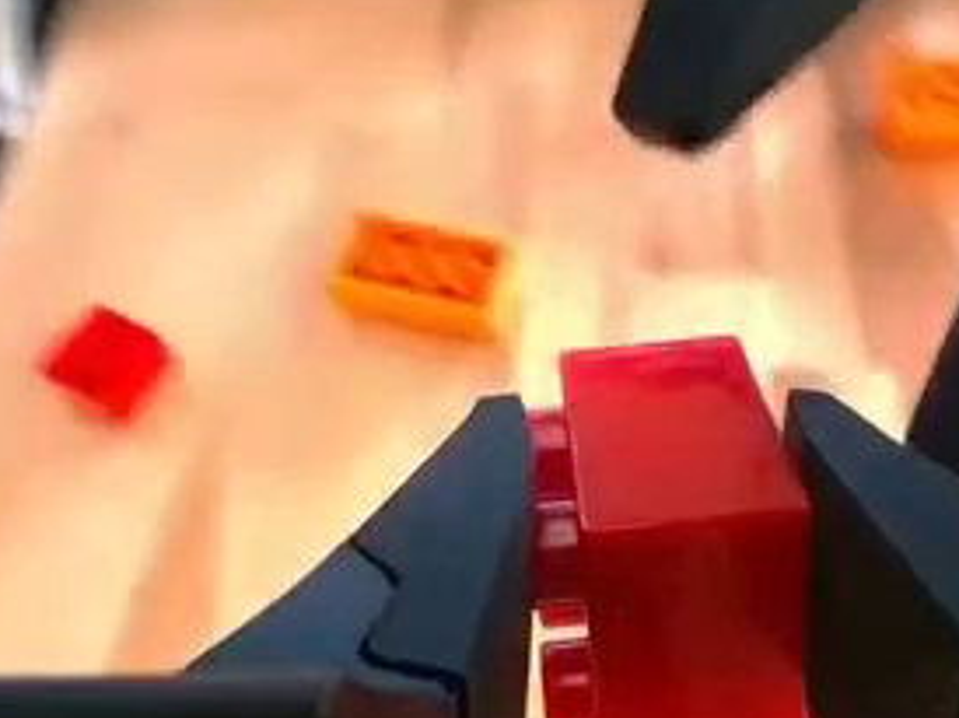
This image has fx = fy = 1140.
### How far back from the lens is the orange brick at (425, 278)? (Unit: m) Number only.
0.410

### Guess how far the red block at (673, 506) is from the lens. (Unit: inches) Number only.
3.7

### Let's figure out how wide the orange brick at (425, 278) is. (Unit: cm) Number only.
3.8

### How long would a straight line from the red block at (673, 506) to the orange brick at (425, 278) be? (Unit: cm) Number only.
32.2

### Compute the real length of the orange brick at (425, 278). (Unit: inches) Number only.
2.5

